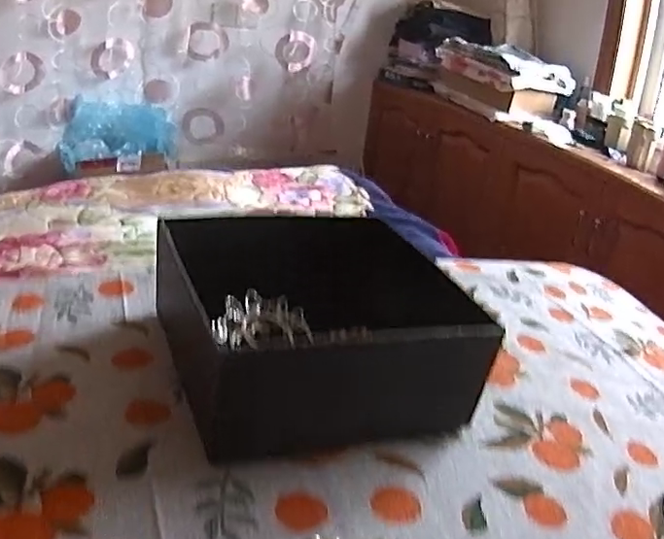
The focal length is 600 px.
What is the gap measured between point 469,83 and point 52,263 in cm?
144.5

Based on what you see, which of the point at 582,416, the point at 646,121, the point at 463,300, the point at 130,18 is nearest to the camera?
the point at 463,300

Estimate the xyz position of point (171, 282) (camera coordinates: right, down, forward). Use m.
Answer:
(-0.073, 0.005, 0.270)

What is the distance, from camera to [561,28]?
1.986m

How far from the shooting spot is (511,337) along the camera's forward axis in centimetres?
36.9

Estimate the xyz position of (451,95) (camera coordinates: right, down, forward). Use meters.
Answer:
(0.418, -0.619, 2.003)

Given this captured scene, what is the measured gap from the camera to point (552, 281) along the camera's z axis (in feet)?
1.554

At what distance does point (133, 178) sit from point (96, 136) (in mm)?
668

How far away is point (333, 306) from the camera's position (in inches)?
13.48

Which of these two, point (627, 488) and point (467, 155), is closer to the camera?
point (627, 488)

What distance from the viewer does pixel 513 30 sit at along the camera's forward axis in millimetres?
2045

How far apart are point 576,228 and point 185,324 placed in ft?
4.920

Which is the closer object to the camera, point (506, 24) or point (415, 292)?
point (415, 292)

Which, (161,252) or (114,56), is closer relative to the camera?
(161,252)

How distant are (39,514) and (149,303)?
6.33 inches

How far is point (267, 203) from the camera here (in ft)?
4.553

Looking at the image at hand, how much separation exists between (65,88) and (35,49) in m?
0.184

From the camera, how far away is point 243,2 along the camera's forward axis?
6.483ft

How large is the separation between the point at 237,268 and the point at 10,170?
1.878 metres

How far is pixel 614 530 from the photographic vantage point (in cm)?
23.0

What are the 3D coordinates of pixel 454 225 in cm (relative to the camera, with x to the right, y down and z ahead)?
(41.1, -15.9, 199.8)

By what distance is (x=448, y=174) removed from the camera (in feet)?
6.612

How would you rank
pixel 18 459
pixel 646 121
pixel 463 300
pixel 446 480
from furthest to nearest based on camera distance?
pixel 646 121 → pixel 463 300 → pixel 446 480 → pixel 18 459
